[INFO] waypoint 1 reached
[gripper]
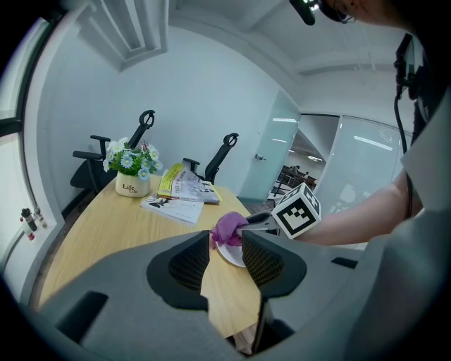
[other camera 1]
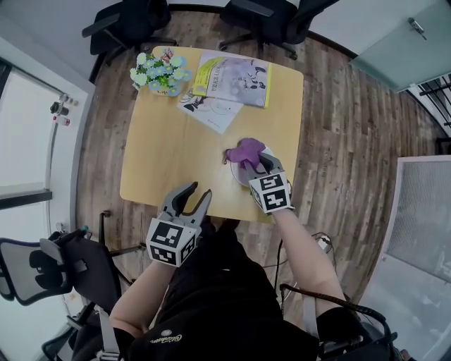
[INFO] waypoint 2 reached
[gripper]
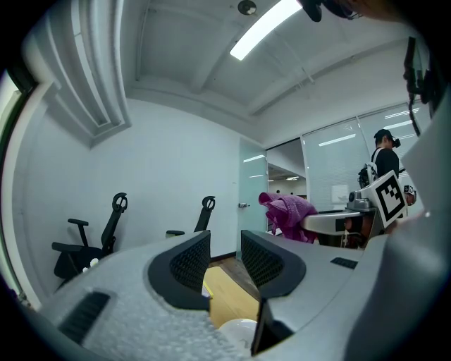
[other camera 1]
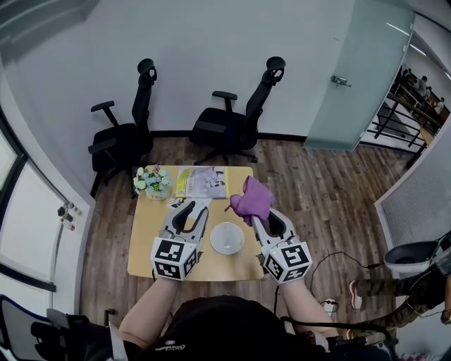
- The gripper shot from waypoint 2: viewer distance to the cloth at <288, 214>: 13.7 cm
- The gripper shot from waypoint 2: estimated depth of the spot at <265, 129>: 262.0 cm
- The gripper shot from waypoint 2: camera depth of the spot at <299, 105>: 184.3 cm
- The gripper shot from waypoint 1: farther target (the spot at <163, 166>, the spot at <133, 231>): The spot at <163, 166>
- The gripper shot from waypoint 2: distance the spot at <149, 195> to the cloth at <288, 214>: 151.9 cm
